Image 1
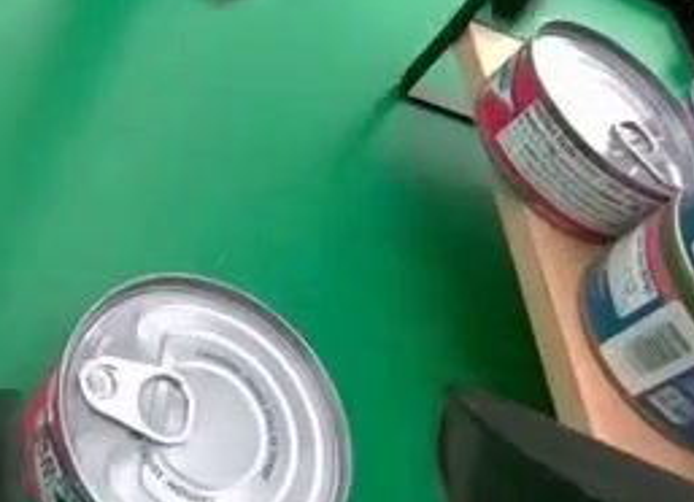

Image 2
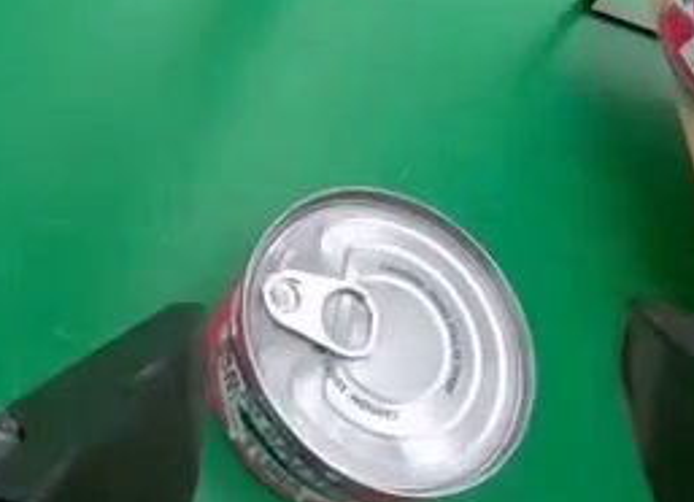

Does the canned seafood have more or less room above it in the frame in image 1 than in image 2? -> more
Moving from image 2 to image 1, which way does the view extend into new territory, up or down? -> up
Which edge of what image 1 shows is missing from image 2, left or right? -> right
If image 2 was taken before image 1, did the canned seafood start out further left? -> no
